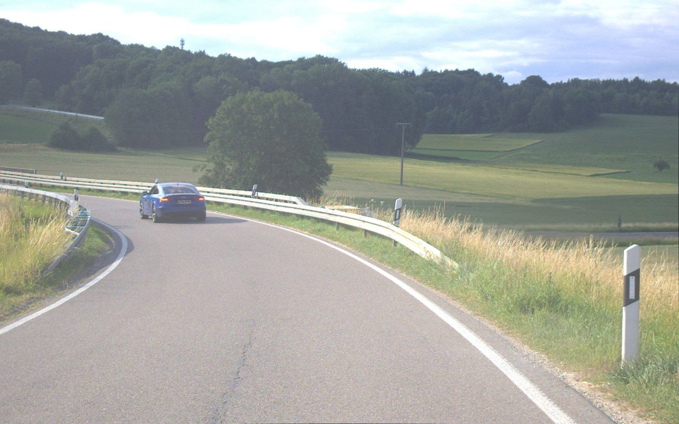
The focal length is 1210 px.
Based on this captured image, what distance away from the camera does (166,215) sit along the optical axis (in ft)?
148

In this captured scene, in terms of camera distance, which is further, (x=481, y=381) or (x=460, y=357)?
(x=460, y=357)

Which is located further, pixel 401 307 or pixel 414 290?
pixel 414 290

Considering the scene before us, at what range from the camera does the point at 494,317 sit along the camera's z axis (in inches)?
549

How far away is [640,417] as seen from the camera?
319 inches

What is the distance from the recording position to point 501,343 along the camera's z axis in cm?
1161

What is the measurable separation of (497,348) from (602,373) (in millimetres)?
1880

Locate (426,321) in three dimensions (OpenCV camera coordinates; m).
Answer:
(1.00, 1.27, 13.63)

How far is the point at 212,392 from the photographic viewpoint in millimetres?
9086

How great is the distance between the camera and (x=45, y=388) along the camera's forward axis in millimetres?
9457

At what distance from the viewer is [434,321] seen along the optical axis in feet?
44.7

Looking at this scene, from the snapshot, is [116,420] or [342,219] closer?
[116,420]

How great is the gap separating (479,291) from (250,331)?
4264 millimetres

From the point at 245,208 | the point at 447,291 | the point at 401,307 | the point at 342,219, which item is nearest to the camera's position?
the point at 401,307

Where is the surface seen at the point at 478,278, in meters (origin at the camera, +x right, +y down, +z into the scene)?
(1.97, 0.98, 16.90)

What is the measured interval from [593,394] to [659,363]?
67 centimetres

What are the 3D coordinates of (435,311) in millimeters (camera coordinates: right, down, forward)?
(1183, 1254, 14656)

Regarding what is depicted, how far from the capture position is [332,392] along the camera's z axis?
9031 mm

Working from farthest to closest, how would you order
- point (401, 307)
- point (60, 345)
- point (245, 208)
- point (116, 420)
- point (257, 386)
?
point (245, 208)
point (401, 307)
point (60, 345)
point (257, 386)
point (116, 420)

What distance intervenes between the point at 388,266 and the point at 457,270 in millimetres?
3823

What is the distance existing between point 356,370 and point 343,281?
9.16 meters

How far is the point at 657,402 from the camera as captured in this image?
323 inches

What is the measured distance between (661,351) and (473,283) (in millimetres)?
7014
